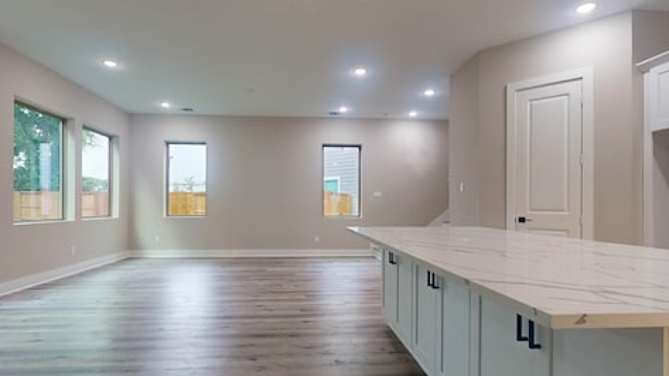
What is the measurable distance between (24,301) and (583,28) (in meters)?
5.98

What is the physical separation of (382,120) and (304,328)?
5444 mm

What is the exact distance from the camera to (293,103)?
6.62 meters

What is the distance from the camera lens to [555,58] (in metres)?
3.75

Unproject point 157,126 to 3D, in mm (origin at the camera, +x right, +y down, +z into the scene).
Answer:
(-3294, -1141, 7452)

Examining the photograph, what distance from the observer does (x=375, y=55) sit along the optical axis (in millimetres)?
4427

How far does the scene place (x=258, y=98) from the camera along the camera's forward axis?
247 inches

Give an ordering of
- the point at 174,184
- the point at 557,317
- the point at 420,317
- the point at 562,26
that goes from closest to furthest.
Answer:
the point at 557,317
the point at 420,317
the point at 562,26
the point at 174,184

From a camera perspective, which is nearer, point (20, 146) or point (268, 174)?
point (20, 146)

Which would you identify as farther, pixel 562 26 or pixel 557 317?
pixel 562 26

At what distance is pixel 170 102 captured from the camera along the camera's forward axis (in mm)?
6598

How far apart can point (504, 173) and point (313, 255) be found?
172 inches

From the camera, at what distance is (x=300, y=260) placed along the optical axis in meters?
6.97

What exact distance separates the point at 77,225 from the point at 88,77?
2077 millimetres

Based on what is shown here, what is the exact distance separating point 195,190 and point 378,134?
3.71 meters

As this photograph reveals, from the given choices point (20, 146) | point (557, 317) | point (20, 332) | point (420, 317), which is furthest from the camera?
point (20, 146)

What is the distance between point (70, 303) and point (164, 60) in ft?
9.14

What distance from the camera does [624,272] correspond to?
41.4 inches

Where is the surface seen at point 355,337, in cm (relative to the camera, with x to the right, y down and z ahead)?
(16, 113, 293)

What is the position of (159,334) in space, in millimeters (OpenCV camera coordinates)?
(-1341, 1125, 3014)

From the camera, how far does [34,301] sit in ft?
13.1

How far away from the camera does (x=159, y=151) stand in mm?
7435

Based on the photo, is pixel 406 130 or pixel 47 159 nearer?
pixel 47 159
